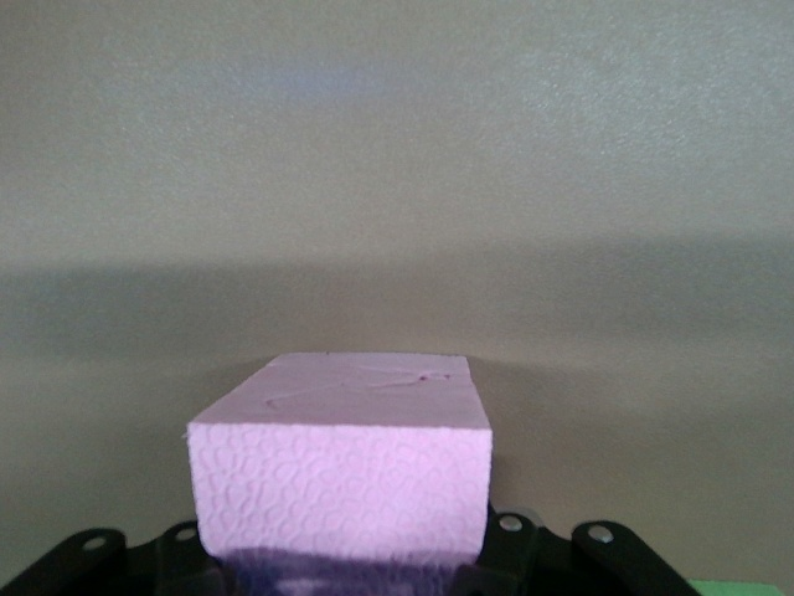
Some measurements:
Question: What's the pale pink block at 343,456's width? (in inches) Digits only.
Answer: 2.4

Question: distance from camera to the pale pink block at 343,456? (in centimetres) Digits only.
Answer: 9.7

